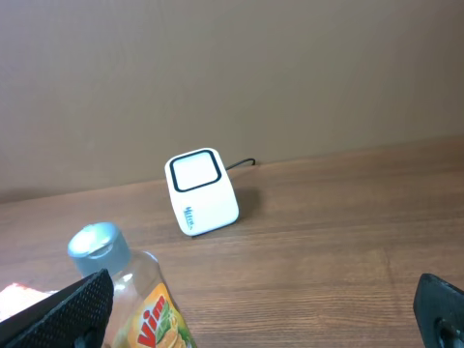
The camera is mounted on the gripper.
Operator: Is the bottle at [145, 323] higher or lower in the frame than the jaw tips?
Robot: lower
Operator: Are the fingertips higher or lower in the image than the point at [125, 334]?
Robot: higher
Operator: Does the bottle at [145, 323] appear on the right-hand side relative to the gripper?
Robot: nope
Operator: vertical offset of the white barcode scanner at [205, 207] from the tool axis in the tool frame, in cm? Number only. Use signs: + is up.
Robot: -16.0
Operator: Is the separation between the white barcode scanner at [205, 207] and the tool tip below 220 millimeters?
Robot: nope
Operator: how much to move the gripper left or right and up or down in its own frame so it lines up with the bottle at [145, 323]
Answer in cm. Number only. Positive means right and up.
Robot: -7.9, -10.5
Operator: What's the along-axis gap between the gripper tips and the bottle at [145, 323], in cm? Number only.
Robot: 7.4
